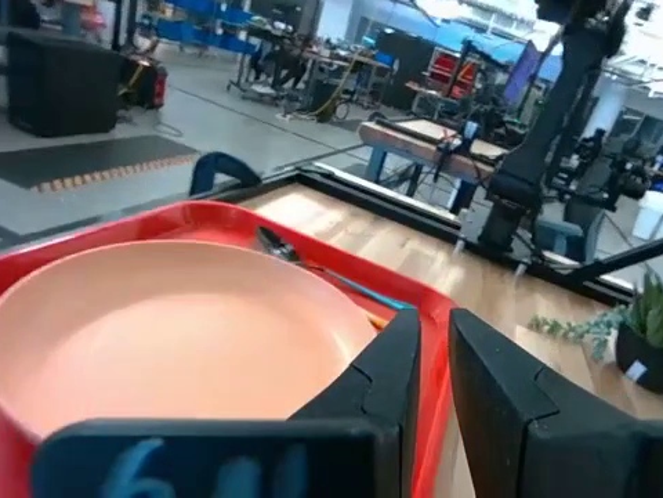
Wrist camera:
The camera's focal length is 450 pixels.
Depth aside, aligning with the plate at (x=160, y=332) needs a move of 19.1 centimeters to the left and 11.7 centimeters down.
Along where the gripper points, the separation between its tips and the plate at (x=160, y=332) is 19.9 centimeters.
